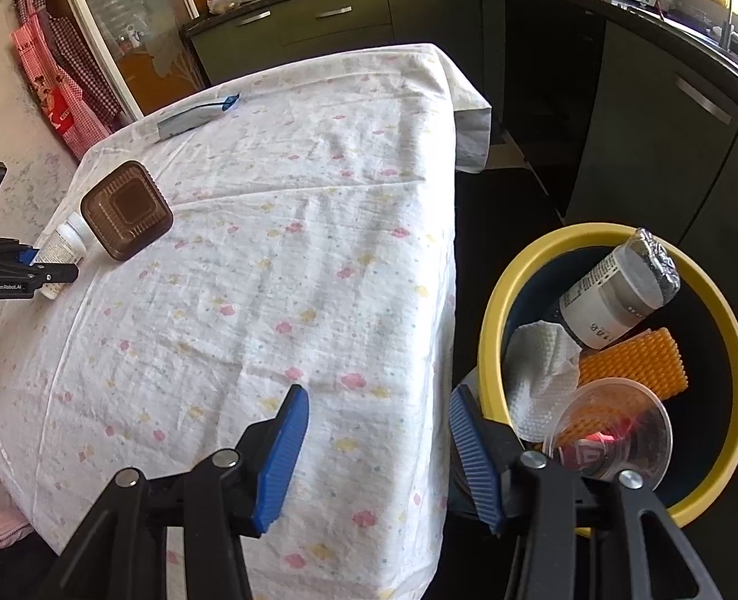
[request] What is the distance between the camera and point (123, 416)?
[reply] 16.0 cm.
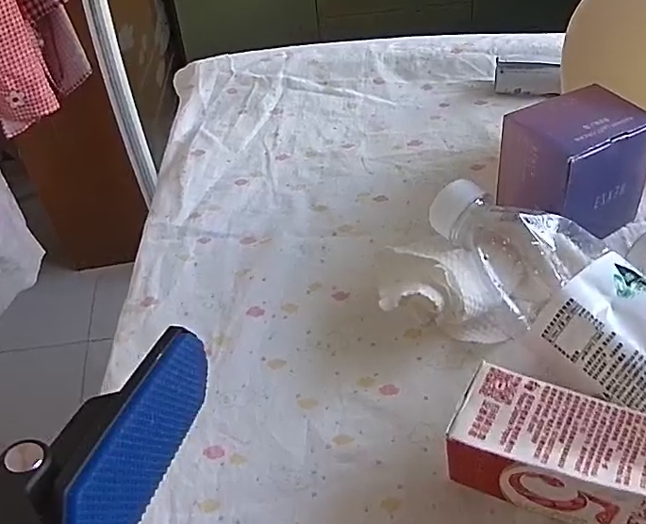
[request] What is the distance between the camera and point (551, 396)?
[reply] 20.7 cm.
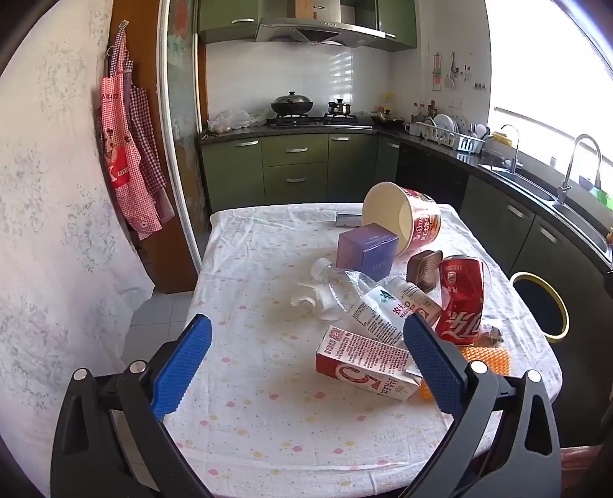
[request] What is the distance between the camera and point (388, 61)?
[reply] 159.4 cm.
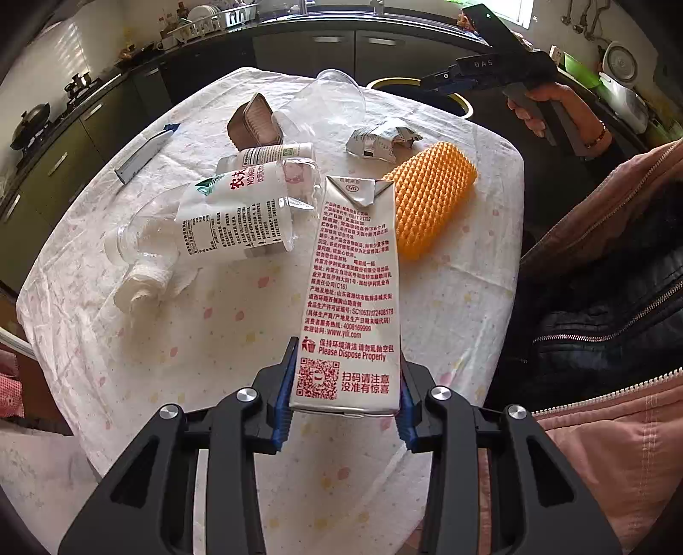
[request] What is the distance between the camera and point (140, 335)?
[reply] 16.4 cm.
